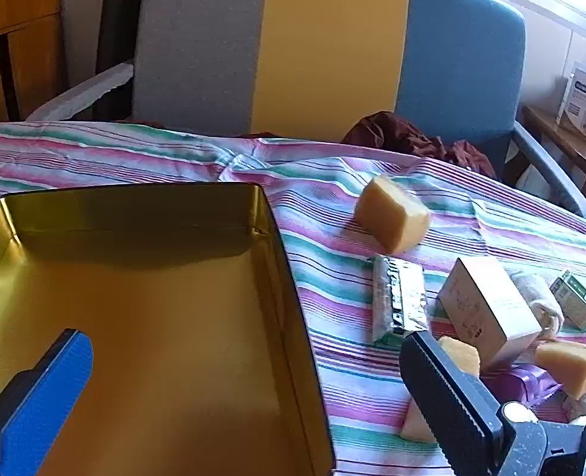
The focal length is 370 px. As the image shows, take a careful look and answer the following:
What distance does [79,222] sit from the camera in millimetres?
331

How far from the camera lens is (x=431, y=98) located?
0.89 m

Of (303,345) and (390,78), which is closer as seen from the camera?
(303,345)

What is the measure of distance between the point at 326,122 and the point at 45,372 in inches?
37.41

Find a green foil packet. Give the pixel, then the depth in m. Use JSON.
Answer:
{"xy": [398, 299], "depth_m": 0.308}

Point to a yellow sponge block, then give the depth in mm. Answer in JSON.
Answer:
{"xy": [392, 215], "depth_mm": 373}

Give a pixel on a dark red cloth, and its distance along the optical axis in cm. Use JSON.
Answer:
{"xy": [416, 146], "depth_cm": 66.3}

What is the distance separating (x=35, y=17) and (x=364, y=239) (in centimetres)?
137.6

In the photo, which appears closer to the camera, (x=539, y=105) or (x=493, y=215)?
(x=493, y=215)

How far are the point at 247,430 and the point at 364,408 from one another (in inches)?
3.34

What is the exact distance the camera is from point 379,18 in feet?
2.69

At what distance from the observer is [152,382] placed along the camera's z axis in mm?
234

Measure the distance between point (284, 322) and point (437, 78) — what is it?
856mm

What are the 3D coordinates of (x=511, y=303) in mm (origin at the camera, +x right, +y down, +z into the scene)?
(193, 58, 280)

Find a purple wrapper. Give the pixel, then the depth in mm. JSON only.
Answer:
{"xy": [524, 383], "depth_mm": 227}

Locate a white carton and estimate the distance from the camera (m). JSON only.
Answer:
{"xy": [488, 308], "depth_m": 0.275}

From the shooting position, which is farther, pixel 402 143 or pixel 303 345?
pixel 402 143

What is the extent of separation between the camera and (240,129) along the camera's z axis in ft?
3.23

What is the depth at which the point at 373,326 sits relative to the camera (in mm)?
300

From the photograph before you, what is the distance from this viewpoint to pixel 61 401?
0.08 m

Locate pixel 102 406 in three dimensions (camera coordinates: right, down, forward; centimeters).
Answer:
(-12.7, 11.8, 21.1)

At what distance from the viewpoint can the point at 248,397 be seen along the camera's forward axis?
23.8 cm

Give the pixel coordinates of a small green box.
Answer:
(575, 299)
